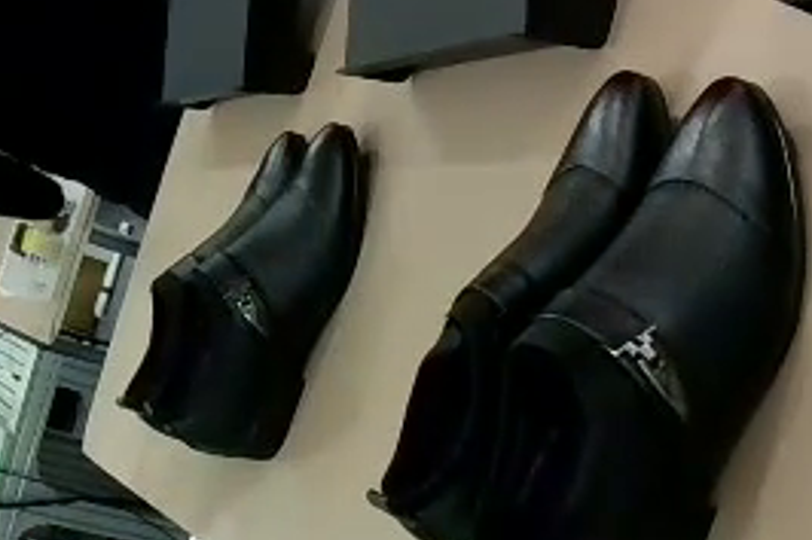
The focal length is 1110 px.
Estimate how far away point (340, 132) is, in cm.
83.7
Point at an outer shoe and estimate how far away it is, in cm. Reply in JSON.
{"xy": [267, 291], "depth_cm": 81.7}
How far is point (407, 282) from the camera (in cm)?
76.0
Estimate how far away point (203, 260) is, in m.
0.86
